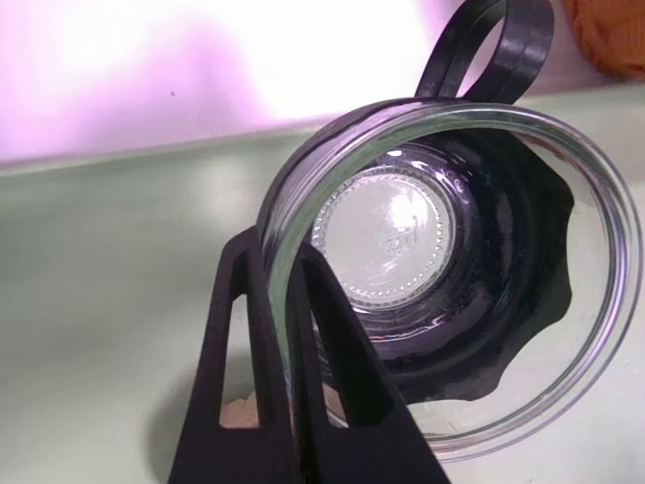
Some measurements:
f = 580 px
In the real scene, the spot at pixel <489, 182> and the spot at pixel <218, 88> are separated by 135 mm, point to point.
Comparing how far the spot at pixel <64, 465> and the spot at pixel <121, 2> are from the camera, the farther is the spot at pixel <121, 2>.
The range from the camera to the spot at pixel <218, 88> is 234 mm.
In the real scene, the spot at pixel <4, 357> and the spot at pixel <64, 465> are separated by 45 mm, point to point.
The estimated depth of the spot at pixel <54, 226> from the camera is 203 mm.
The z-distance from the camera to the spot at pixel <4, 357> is 191 mm.
